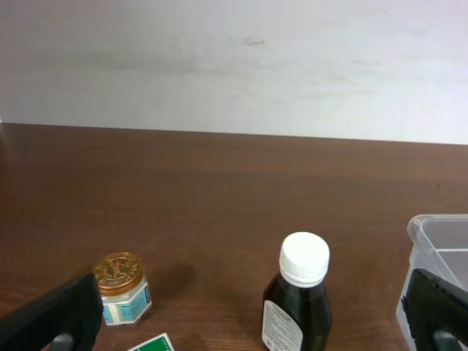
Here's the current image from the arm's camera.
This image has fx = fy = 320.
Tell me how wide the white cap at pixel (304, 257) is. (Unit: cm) Approximately 2.8 cm.
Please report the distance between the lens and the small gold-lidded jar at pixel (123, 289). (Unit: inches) Approximately 9.5 in.
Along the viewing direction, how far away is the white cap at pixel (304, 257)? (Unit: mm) Approximately 185 mm.
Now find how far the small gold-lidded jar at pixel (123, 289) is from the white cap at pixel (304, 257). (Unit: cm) Approximately 14.6 cm.
